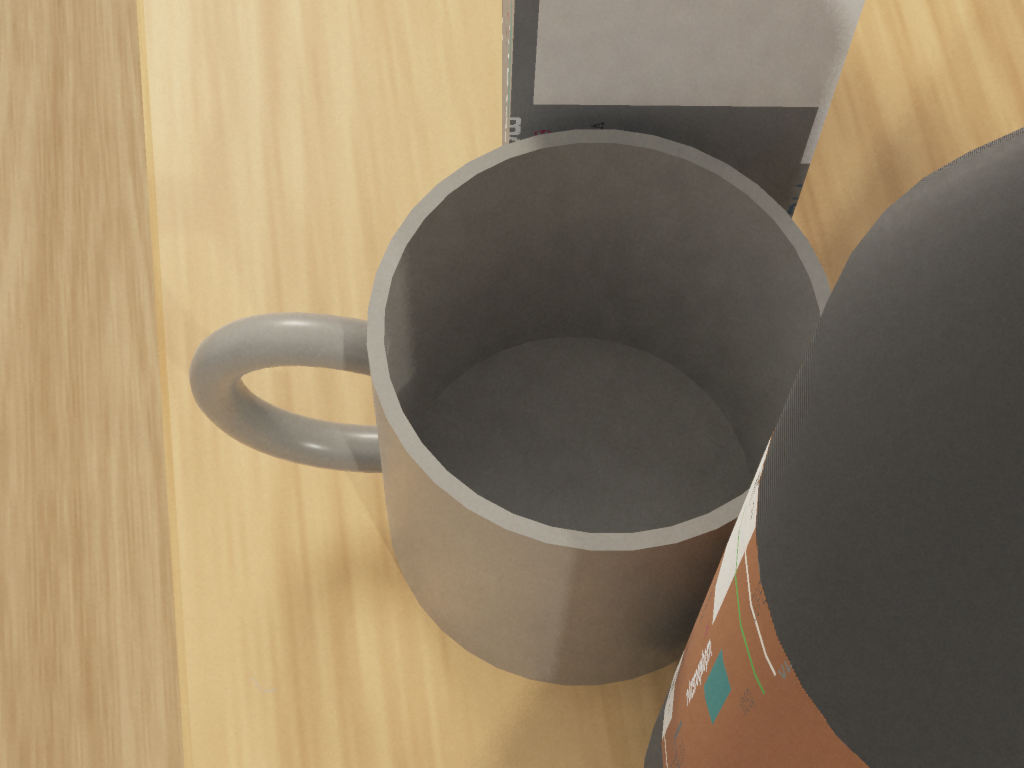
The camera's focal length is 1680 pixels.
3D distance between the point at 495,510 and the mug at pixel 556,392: 3.9 inches
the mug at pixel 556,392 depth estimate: 14.7 inches
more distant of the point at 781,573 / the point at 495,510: the point at 495,510
